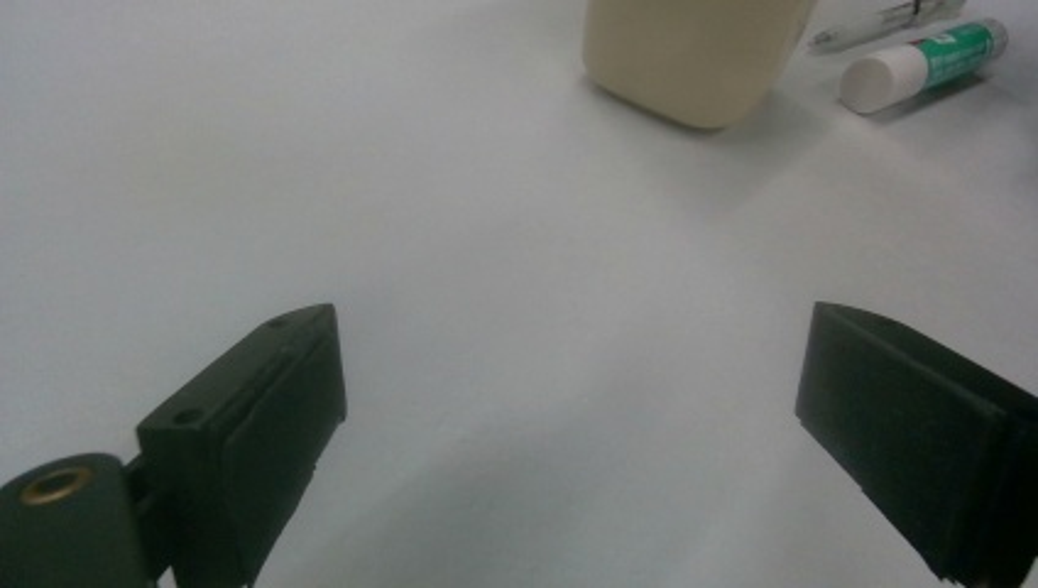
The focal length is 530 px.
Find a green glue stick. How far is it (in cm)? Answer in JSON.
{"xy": [892, 74], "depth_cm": 23.5}
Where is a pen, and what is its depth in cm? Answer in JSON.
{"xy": [855, 30], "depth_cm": 29.9}
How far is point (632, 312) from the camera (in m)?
0.172
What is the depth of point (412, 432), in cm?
14.3
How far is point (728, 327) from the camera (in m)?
0.171
